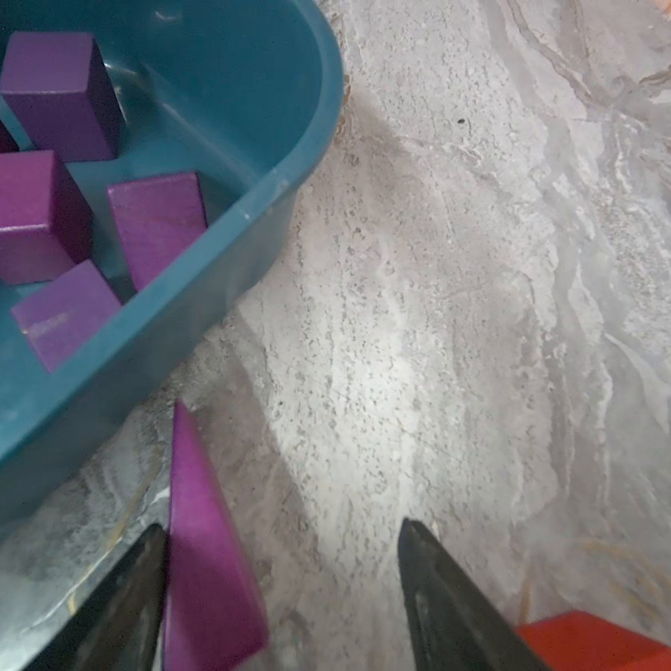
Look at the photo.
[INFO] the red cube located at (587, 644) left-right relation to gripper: Right
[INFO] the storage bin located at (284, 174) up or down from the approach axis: Up
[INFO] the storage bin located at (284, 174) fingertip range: 8.4cm
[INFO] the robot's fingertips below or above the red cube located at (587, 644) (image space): Above
